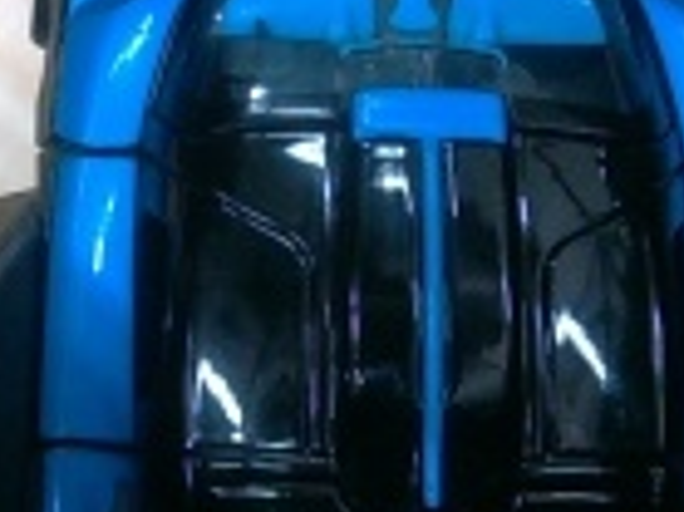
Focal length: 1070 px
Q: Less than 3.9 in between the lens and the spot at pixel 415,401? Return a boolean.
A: True
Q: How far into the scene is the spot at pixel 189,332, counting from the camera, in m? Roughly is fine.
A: About 0.08 m from the camera.
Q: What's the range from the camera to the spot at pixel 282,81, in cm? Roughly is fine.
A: Looks like 8 cm.
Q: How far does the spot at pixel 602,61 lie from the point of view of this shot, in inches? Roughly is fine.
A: Depth: 3 in.
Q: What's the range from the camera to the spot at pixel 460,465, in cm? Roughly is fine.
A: Approximately 8 cm.
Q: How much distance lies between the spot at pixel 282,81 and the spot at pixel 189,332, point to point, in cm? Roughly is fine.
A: It's about 2 cm.
